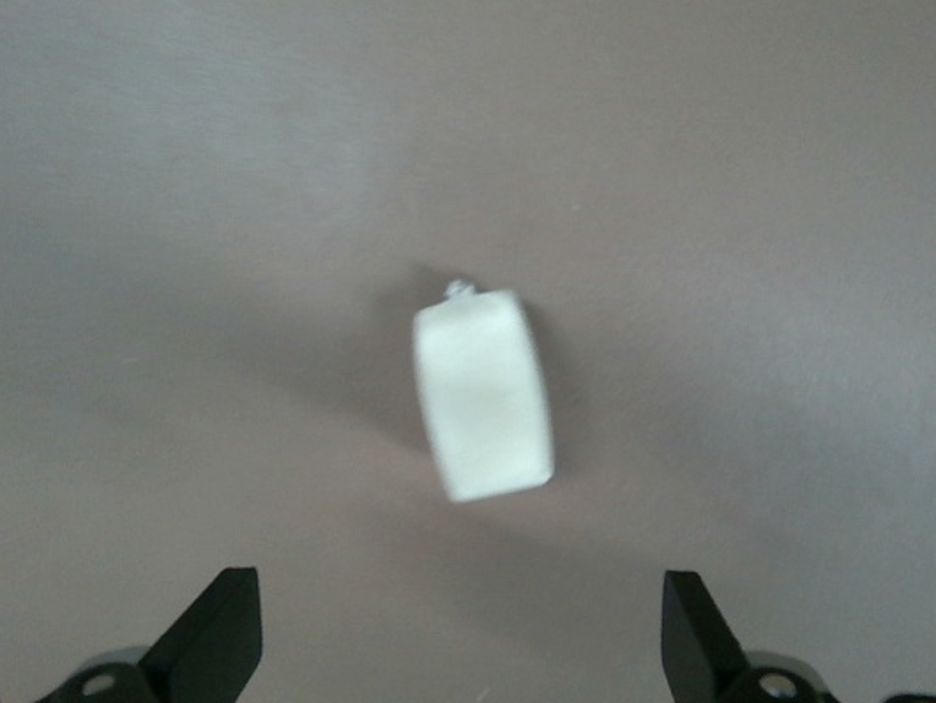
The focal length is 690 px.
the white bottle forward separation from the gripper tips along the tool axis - 57 millimeters.
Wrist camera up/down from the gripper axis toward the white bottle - Up.
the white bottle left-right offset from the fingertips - 4 millimeters to the right.
